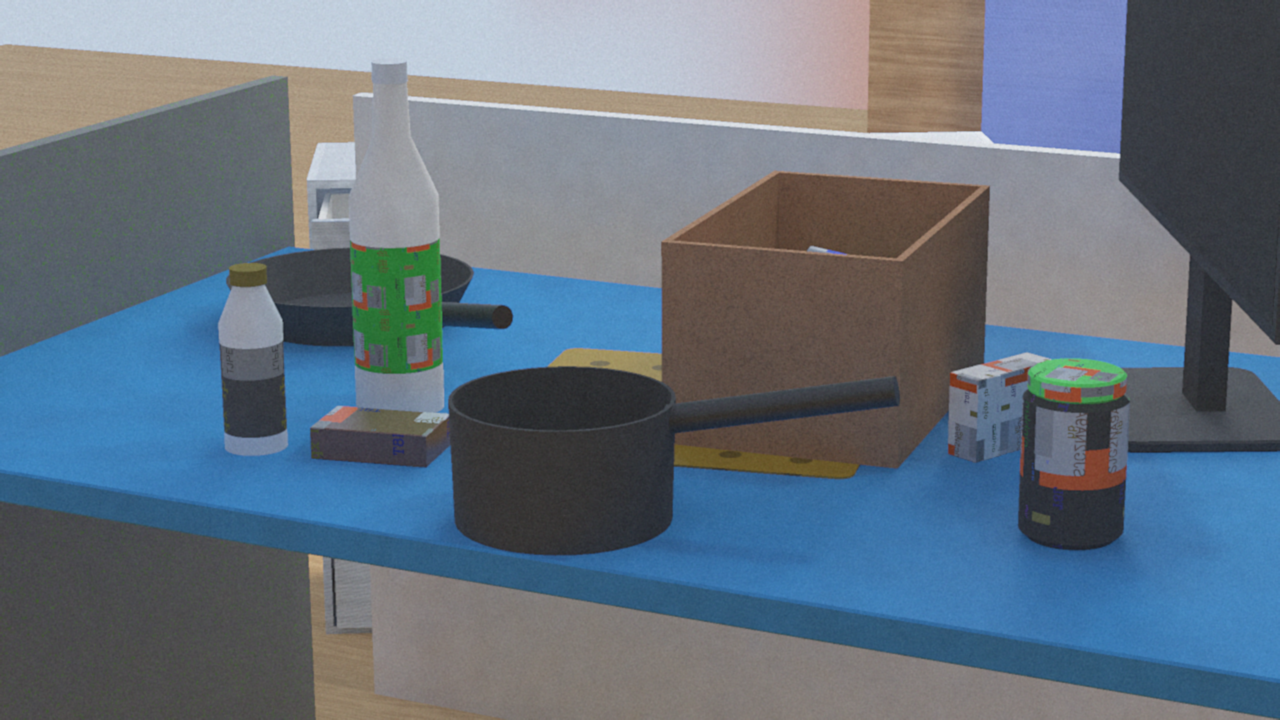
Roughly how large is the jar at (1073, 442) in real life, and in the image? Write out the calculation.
Actual size ~ 13.8 cm
Edge pixels: (1070, 549), (1077, 359)
Apparent size = sqrt((1077 - 1070)**2 + (549 - 359)**2) = 190 px
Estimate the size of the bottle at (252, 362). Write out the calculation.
Actual size ~ 15.8 cm
Edge pixels: (247, 263), (257, 454)
Apparent size = sqrt((257 - 247)**2 + (454 - 263)**2) = 191 px
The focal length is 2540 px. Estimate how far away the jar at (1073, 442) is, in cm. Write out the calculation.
Depth = focal length * actual size / apparent size = 2540 * 13.8 / 190 = 184.5 cm
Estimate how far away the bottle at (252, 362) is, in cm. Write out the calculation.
Depth = focal length * actual size / apparent size = 2540 * 15.8 / 191 = 210.1 cm
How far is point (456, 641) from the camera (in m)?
3.033
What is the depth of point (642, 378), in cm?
194.7
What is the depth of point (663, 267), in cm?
204.8
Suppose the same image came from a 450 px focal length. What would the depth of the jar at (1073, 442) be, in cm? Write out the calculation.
Depth = focal length * actual size / apparent size = 450 * 13.8 / 190 = 32.7 cm
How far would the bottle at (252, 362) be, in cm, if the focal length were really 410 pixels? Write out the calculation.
Depth = focal length * actual size / apparent size = 410 * 15.8 / 191 = 33.9 cm
